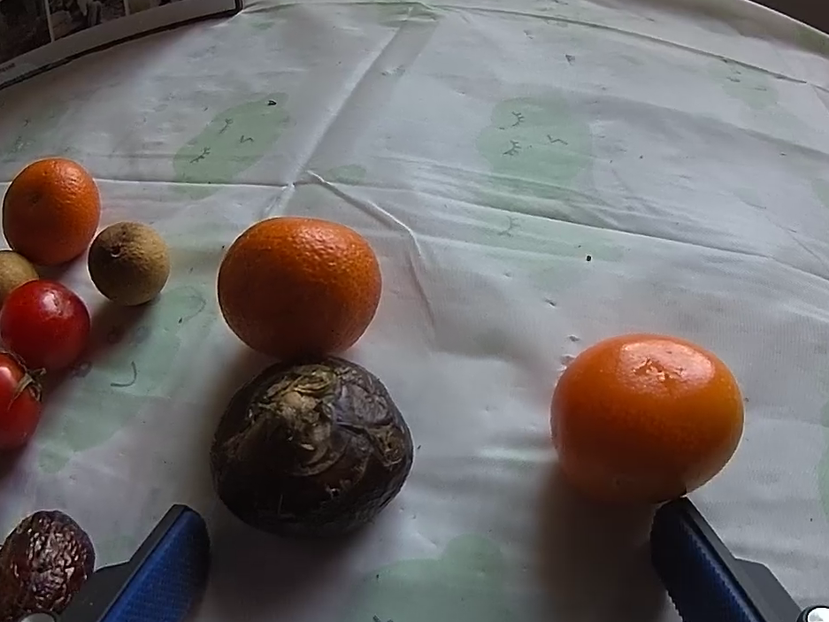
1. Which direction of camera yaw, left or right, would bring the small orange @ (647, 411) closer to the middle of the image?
Right.
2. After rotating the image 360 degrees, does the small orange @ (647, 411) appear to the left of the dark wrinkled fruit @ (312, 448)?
No.
